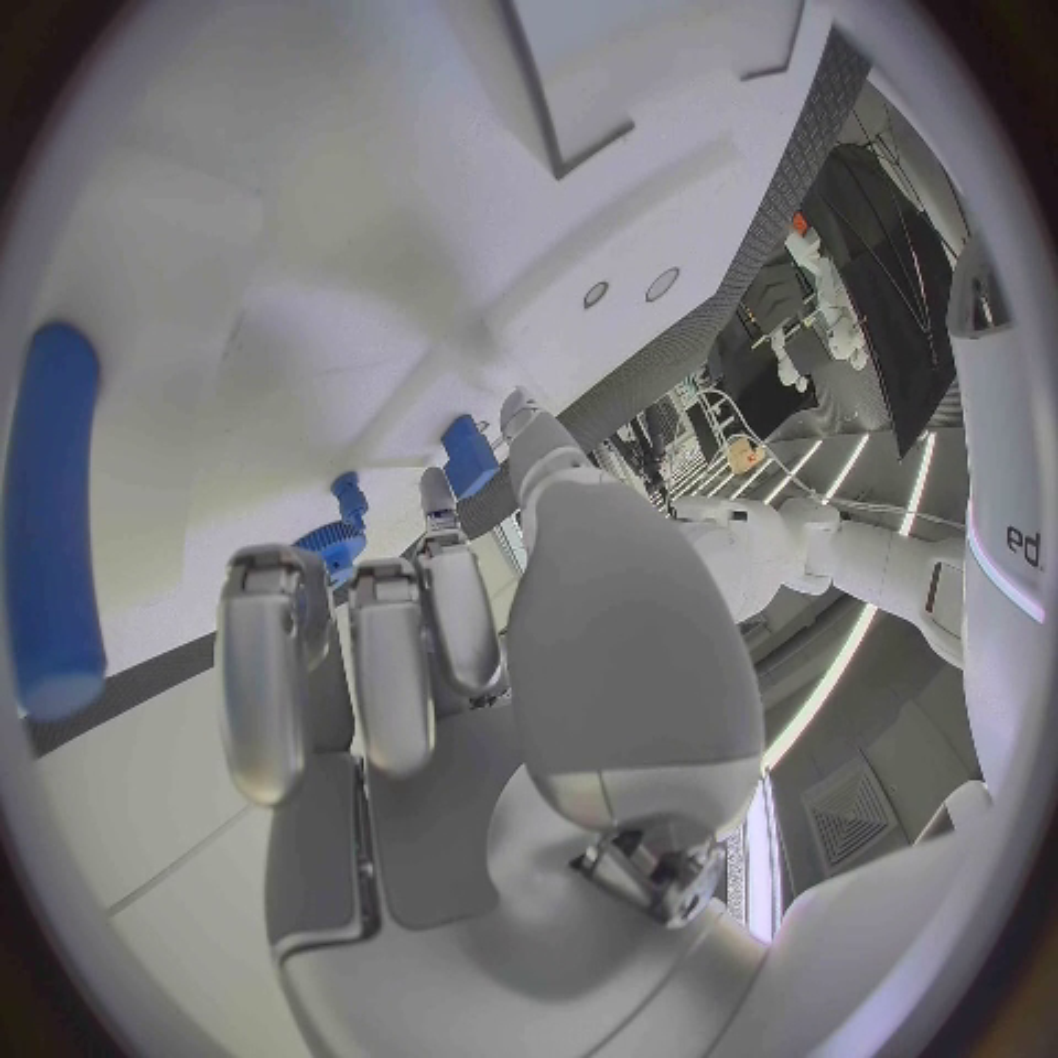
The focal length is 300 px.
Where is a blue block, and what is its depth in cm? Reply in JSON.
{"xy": [472, 463], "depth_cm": 13.5}
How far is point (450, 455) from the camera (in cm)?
14.0
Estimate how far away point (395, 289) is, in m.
0.067
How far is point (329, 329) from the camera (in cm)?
6.3
